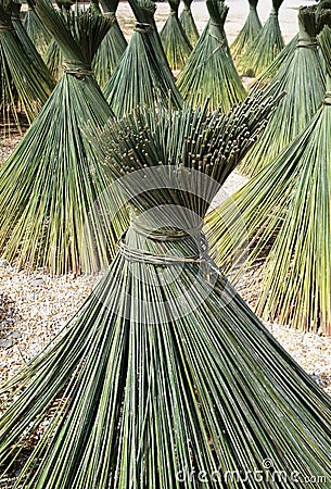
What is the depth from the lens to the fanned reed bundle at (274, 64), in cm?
290.2
